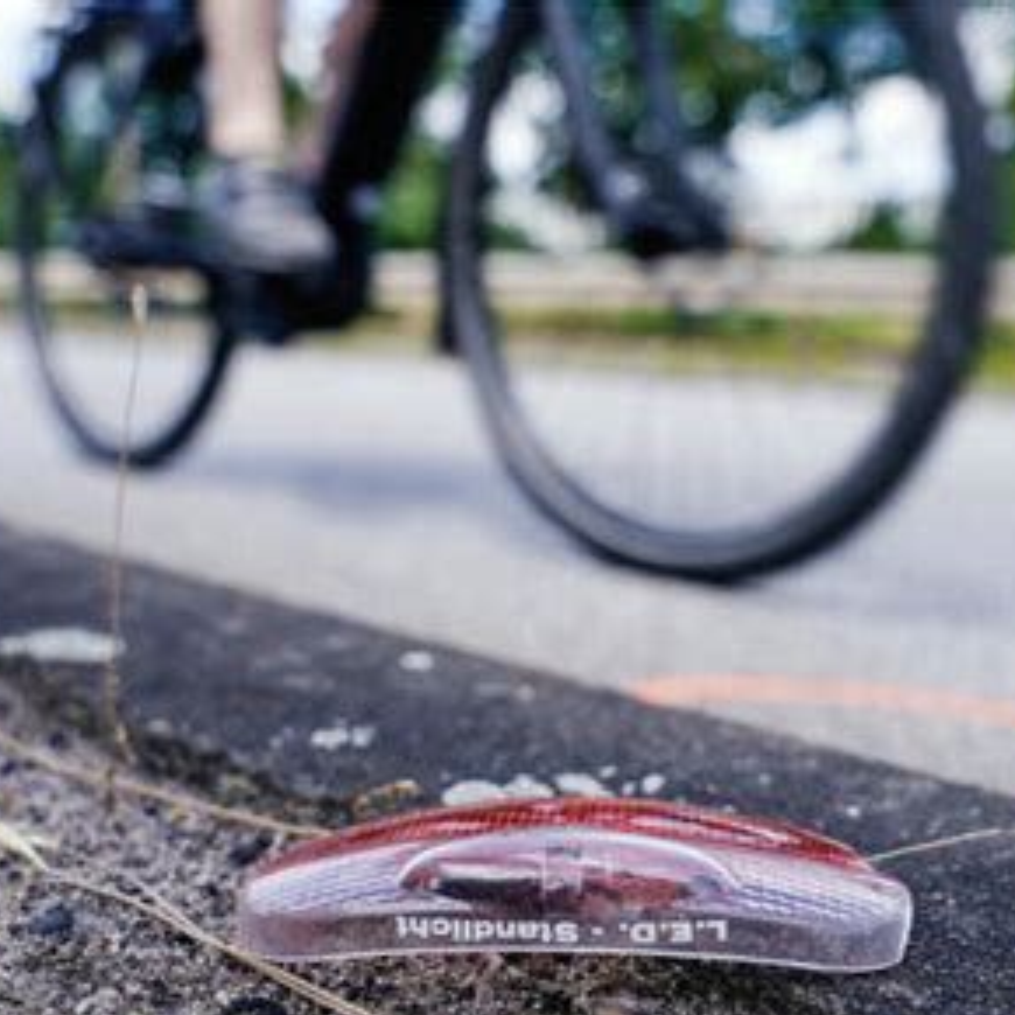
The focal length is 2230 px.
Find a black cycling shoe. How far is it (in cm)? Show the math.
Location: (267, 222)
Edge pixels: (211, 180), (327, 271)
Span in the image = √((327 - 211)² + (271 - 180)²) = 147 px
Actual span ≈ 25.0 cm
Distance = focal length · actual span / span in the image = 2230 · 25.0 / 147 = 379.3 cm
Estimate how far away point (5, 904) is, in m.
1.999
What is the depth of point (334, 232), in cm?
391.2
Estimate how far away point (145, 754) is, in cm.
228.1
